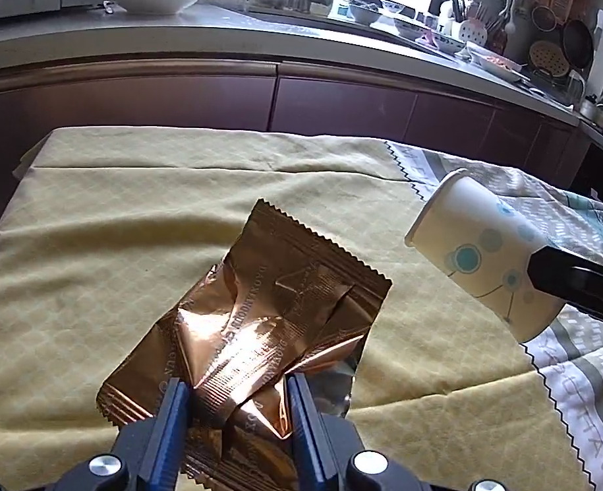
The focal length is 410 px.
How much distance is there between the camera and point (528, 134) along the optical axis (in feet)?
3.743

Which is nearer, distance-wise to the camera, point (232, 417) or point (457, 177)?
point (232, 417)

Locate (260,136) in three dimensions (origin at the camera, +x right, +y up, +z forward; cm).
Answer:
(-4.1, 11.6, 41.7)

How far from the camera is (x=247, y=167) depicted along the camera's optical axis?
352mm

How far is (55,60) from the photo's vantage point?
0.428 m

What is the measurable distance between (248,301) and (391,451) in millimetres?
106

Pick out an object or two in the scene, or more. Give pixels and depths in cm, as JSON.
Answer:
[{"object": "cup", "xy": [475, 254], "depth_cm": 16.6}, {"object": "yellow tablecloth", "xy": [73, 280], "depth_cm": 20.3}, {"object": "counter", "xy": [165, 49], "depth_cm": 50.1}, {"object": "crumpled copper foil wrapper", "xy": [251, 333], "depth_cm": 13.3}]

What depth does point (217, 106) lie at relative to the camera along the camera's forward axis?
1.978 feet

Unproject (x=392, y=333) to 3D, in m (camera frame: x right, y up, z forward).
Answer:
(0.056, -0.052, 0.238)

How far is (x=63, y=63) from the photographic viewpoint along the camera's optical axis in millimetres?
436

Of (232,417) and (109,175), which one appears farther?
(109,175)

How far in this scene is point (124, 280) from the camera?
0.214m

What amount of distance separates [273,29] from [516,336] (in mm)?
592

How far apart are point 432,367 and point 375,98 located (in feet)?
2.100

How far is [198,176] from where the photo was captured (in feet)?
1.052

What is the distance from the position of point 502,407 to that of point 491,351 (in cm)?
4.5

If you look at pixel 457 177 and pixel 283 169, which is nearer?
pixel 457 177

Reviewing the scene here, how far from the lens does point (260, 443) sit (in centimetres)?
10.9
